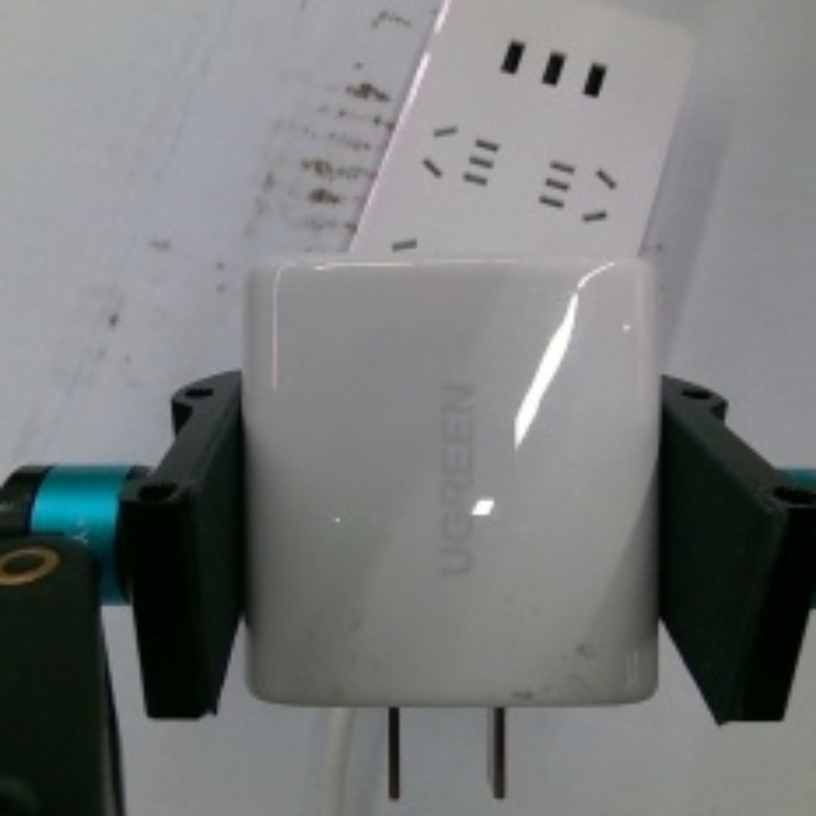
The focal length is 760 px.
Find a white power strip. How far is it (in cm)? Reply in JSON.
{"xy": [523, 166], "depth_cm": 24.2}
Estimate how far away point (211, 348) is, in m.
0.26
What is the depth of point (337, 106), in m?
0.28
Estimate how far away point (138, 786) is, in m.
0.23
